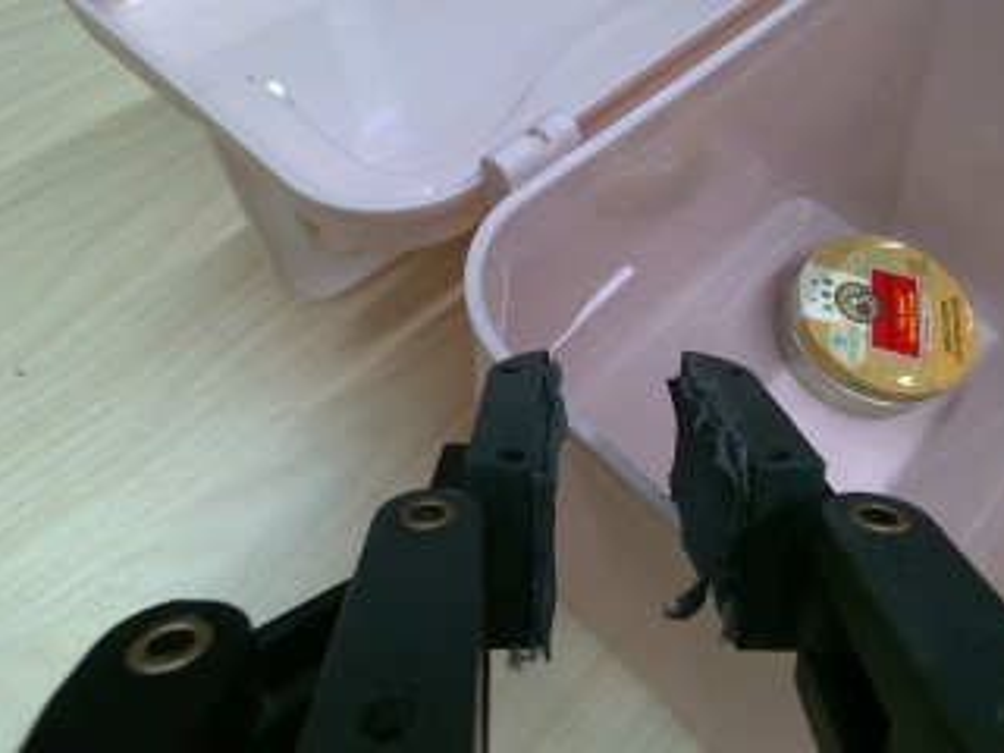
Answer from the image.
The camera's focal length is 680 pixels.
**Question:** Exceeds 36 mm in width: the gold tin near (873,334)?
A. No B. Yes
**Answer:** B

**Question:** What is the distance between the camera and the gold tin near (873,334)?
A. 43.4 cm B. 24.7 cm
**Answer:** B

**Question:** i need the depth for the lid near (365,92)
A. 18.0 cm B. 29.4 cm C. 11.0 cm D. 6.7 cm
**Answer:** A

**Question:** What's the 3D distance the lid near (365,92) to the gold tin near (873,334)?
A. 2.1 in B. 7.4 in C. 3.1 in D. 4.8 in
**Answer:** B

